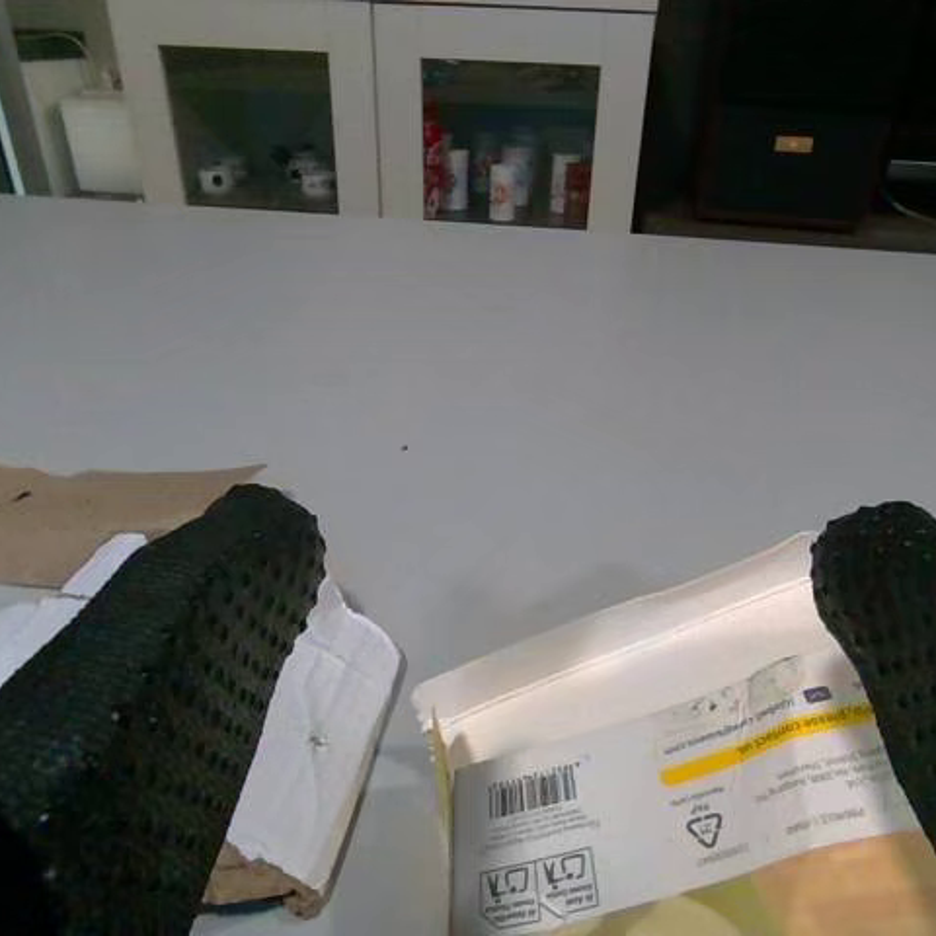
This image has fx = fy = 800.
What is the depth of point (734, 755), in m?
0.125
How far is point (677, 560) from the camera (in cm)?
26.0
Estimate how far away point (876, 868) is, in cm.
10.3
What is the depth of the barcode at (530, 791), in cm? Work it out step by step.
Actual size: about 1.6 cm
Endpoints: (490, 801), (576, 781)
Size in pixels = sqrt((576 - 490)^2 + (801 - 781)^2) = 88 px
Distance from the camera = focal length * actual size / size in pixels = 800 * 1.6 / 88 = 14.5 cm
